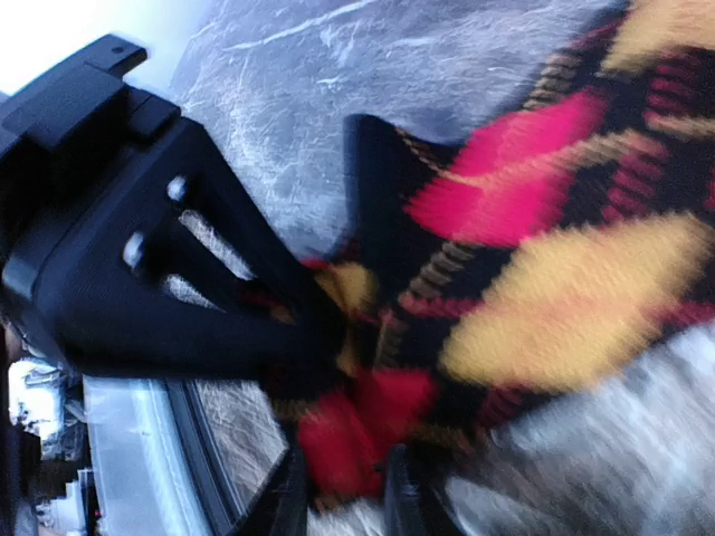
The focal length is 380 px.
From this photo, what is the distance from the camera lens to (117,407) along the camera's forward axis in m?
0.363

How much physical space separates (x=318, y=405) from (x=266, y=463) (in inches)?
2.80

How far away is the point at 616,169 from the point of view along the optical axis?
6.4 cm

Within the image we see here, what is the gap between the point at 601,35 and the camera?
2.75 inches

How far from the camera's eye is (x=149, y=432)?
0.838 ft

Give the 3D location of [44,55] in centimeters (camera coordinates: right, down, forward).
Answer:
(-49.1, -34.5, 41.6)

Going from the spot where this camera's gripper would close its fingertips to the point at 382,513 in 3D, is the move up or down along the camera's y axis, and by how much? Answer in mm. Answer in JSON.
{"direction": "down", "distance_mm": 20}

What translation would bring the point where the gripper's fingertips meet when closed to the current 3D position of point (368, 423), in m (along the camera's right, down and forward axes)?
(0.005, -0.009, 0.006)

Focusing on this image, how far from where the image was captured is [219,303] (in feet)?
0.433

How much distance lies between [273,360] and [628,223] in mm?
93

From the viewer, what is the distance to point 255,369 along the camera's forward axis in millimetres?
105

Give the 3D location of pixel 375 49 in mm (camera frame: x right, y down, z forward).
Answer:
(12, -91, 141)

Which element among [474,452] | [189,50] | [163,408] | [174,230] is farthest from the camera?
[189,50]

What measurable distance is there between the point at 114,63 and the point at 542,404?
0.422ft

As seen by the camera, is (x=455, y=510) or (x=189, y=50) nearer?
(x=455, y=510)

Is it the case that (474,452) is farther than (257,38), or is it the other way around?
(257,38)

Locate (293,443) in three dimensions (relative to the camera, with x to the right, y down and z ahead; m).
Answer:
(-0.014, 0.044, 0.089)

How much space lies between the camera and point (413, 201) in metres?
0.102

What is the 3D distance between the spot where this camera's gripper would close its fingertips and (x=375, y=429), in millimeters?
12

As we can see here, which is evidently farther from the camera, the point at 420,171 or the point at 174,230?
the point at 174,230

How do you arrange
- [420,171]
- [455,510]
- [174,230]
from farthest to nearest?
[174,230] → [420,171] → [455,510]

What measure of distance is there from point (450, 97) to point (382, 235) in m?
0.050

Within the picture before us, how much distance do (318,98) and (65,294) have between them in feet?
0.456

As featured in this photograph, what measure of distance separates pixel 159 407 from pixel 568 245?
27.5 centimetres

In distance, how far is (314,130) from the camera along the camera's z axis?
0.532 ft

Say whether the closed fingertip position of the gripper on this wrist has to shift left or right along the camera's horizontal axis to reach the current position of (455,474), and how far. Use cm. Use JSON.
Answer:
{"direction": "right", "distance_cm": 2.7}

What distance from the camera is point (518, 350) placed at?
0.250ft
